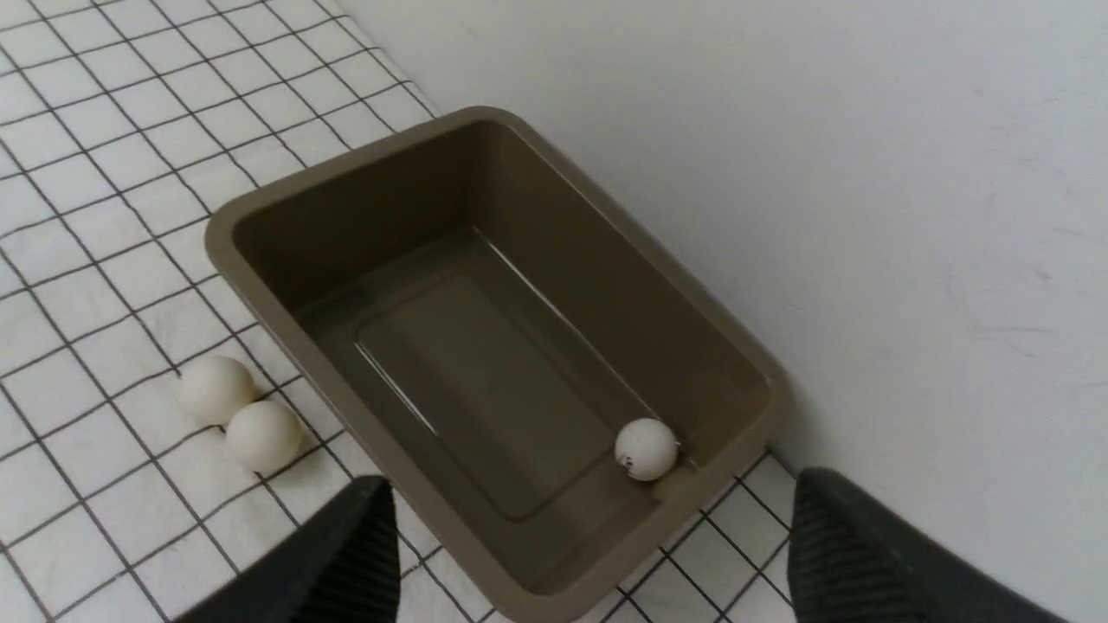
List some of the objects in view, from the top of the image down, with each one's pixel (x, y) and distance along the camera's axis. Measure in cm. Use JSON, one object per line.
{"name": "brown plastic bin", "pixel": [480, 317], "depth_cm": 56.5}
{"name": "white ball", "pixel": [211, 389], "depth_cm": 45.0}
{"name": "white ball", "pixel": [263, 436], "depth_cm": 44.2}
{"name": "white ball", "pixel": [647, 448], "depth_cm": 50.0}

